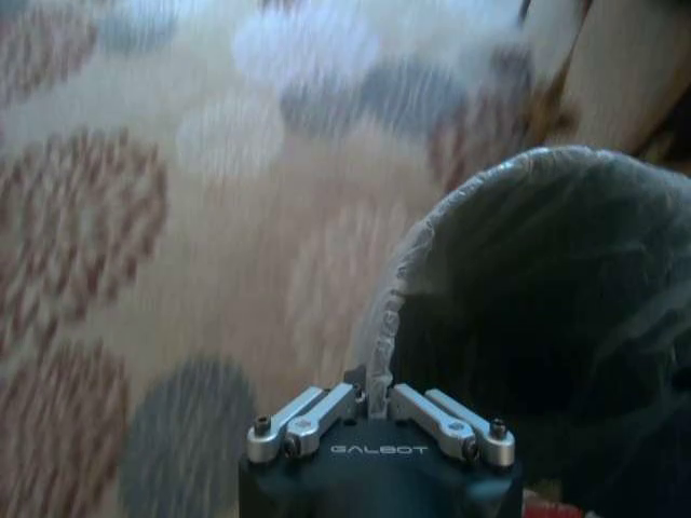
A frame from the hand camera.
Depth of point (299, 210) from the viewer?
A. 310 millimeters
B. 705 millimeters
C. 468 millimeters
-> B. 705 millimeters
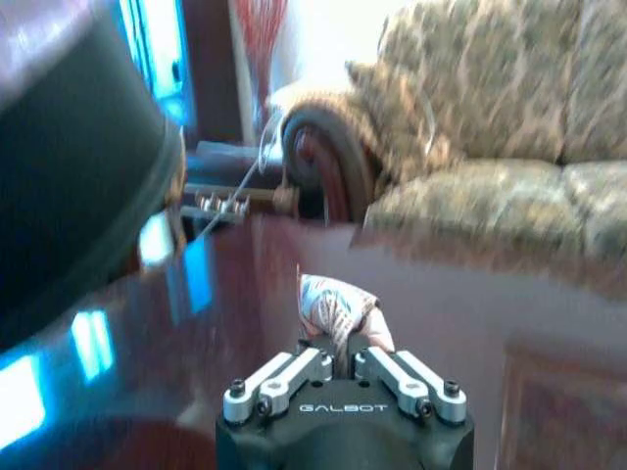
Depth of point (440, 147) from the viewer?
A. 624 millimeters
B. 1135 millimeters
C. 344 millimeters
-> B. 1135 millimeters
